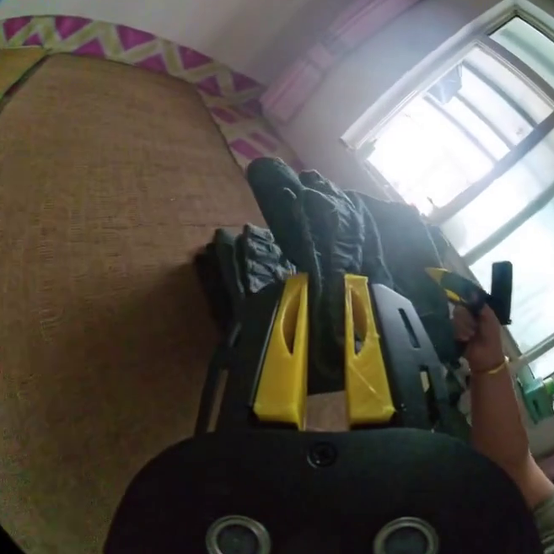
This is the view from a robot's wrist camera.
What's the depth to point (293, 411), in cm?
roughly 6.3 cm
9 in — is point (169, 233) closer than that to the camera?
no
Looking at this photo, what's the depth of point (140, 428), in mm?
roughly 273 mm
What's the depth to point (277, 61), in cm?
roughly 130.7 cm
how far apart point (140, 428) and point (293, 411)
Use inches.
roughly 13.2 in
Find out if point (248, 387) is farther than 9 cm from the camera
no
